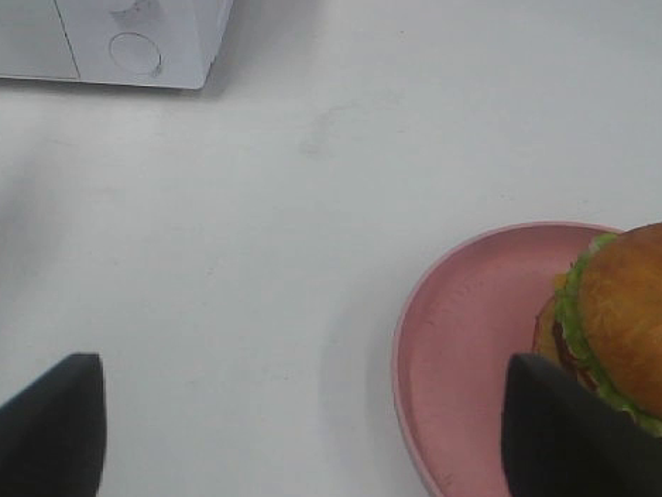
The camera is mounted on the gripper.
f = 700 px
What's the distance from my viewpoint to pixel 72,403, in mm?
101 mm
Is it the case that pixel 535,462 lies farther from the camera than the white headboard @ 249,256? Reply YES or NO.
I don't see a white headboard.
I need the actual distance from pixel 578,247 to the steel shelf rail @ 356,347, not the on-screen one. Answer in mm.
This image doesn't seem to have a steel shelf rail in it.
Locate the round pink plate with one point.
476,360
